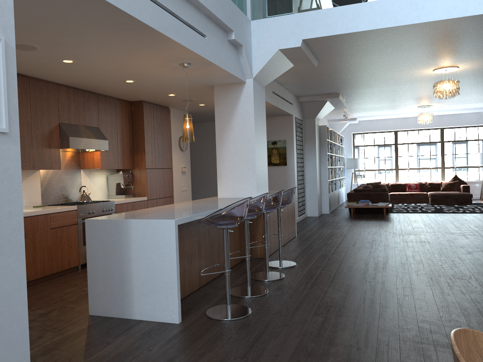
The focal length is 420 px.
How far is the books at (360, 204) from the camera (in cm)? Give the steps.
Opposite edges: (353, 204), (369, 204)
Real size ≈ 39.6 cm
Size in the image = 369 - 353 = 16 px
Distance = focal length * real size / size in the image = 420 * 39.6 / 16 = 1039.5 cm
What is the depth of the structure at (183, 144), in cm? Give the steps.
Opposite edges: (182, 135), (182, 151)
Real size ≈ 31.0 cm
Size in the image = 151 - 135 = 16 px
Distance = focal length * real size / size in the image = 420 * 31.0 / 16 = 813.8 cm
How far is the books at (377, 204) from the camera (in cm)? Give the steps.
Opposite edges: (369, 204), (387, 204)
Real size ≈ 44.4 cm
Size in the image = 387 - 369 = 18 px
Distance = focal length * real size / size in the image = 420 * 44.4 / 18 = 1036.0 cm
